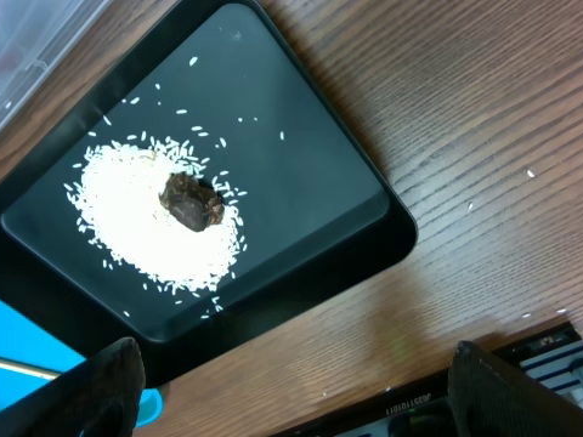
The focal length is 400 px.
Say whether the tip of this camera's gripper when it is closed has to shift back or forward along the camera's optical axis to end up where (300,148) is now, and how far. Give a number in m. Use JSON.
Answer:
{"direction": "forward", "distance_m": 0.158}

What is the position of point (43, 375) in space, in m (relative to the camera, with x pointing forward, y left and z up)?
(0.386, 0.244, -0.154)

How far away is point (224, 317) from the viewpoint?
32.9 centimetres

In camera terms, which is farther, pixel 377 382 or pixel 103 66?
pixel 377 382

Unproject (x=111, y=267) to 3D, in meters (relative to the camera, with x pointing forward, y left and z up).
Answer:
(0.314, 0.143, -0.039)

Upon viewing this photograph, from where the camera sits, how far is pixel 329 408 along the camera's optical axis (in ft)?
1.260

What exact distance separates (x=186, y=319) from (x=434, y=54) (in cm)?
27.7

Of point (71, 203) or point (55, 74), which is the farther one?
point (71, 203)

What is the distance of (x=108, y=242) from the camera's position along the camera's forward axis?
300 millimetres

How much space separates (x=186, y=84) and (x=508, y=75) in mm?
188

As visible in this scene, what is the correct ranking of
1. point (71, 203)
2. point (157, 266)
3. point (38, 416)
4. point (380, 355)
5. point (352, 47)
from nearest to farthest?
point (38, 416) < point (352, 47) < point (71, 203) < point (157, 266) < point (380, 355)

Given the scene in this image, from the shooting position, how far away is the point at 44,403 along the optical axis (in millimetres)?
63

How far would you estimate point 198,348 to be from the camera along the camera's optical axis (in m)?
0.329

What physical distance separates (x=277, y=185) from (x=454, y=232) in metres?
0.132

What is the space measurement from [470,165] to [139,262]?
0.252m

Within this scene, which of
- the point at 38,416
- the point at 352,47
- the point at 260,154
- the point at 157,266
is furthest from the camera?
the point at 157,266

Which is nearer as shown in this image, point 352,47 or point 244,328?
point 352,47

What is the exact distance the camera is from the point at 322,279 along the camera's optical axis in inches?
11.27

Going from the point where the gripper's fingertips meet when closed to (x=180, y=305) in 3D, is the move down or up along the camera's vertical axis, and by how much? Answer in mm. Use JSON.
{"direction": "down", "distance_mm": 38}

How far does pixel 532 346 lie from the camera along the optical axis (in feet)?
1.070

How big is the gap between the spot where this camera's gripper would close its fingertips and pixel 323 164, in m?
0.179

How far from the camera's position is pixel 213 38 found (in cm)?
22.1

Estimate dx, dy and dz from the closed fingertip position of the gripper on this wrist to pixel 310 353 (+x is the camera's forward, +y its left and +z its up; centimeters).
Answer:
(26.4, -1.7, -8.9)

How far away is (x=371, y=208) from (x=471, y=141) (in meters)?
0.077

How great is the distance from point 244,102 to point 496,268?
0.221 m

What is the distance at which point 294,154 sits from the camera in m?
0.255

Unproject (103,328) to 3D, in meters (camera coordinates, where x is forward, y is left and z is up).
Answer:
(0.332, 0.158, -0.093)
